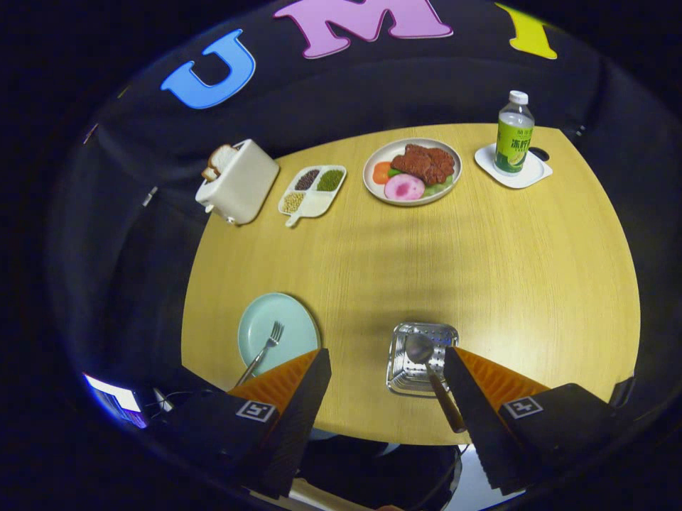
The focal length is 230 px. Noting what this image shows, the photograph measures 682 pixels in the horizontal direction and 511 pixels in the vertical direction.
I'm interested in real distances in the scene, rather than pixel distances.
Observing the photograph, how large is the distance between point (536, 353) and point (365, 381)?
0.880 ft

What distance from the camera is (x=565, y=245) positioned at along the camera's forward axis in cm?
25.0

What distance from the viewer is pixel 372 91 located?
1.541ft

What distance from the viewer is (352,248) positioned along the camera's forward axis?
0.428 meters

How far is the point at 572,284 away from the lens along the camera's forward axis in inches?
8.71

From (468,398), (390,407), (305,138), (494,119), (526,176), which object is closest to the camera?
(468,398)

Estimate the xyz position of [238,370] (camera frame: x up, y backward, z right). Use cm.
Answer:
(-28.9, -43.1, -25.0)

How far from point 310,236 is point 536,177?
0.487 meters

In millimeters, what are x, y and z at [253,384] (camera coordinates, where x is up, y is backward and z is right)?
(-73, -96, -49)

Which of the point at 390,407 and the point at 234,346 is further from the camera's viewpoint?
the point at 234,346

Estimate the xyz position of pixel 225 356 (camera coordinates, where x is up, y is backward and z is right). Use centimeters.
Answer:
(-26.6, -46.1, -29.3)

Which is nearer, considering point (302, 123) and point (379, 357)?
point (379, 357)

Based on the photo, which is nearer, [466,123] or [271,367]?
[271,367]

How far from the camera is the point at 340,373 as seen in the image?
0.338 meters

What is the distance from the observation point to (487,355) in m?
0.251

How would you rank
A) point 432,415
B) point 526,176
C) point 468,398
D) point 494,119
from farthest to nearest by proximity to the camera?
point 494,119 → point 526,176 → point 432,415 → point 468,398

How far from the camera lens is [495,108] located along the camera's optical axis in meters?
0.417

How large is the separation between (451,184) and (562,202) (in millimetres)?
232

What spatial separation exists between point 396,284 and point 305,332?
187 mm

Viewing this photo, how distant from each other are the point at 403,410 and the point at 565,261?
0.381m

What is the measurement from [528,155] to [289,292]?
59.5cm

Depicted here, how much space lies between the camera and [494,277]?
294mm

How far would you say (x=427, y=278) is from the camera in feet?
1.125
